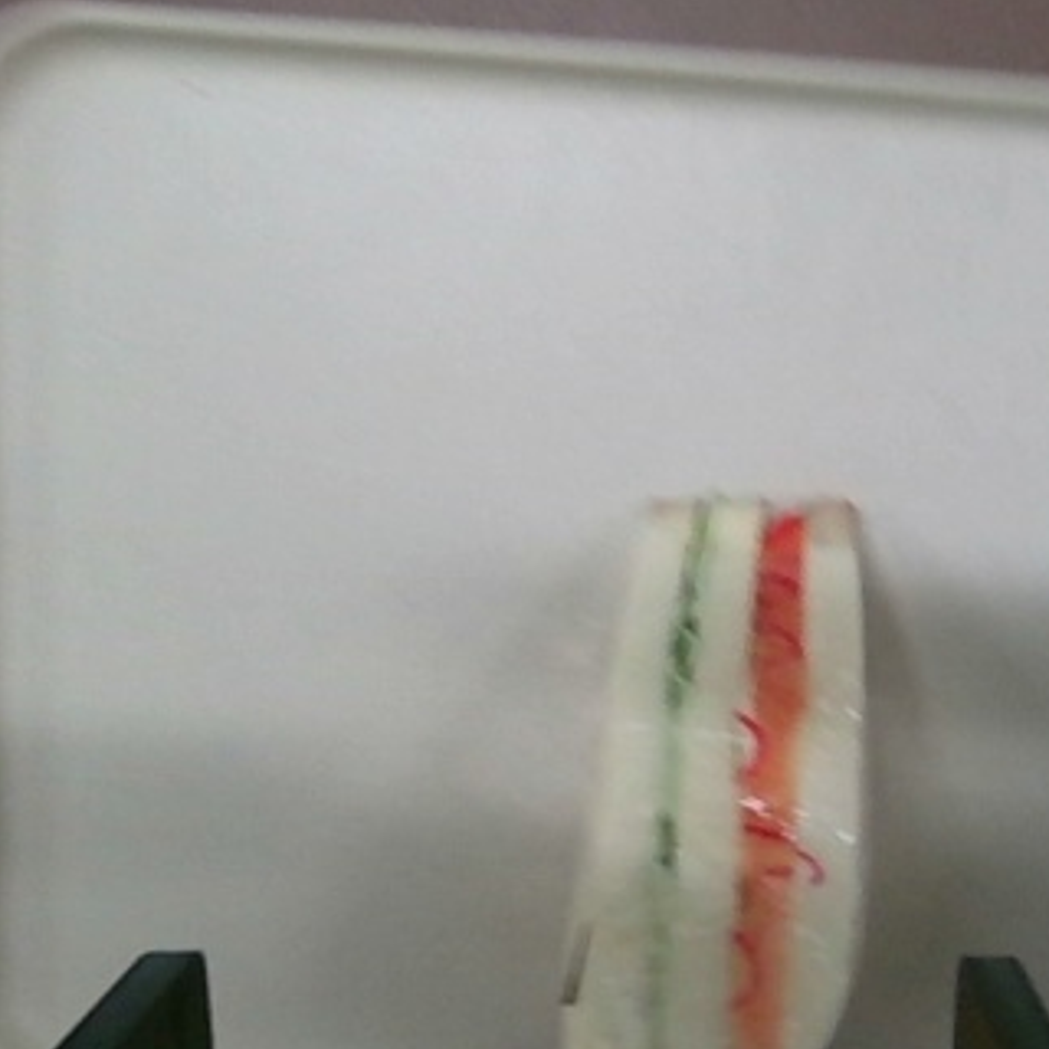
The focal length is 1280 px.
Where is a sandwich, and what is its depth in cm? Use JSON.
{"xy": [722, 883], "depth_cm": 23.5}
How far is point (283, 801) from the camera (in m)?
0.309
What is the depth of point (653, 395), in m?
0.284
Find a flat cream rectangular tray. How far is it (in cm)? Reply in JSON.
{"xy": [283, 358], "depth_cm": 28.8}
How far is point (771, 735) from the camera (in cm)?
24.1
